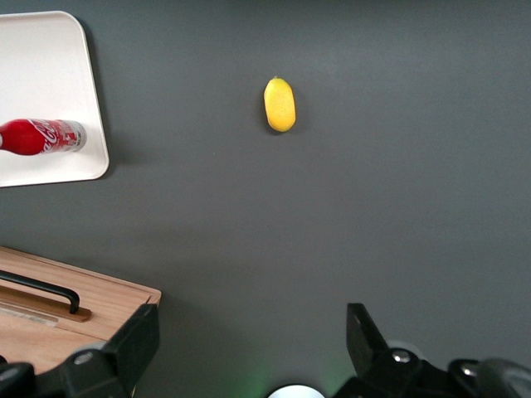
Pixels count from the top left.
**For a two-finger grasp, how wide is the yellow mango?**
approx. 46 mm

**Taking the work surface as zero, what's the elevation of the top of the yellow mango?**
approx. 42 mm

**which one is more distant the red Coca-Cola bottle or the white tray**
the white tray

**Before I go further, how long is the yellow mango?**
approx. 86 mm

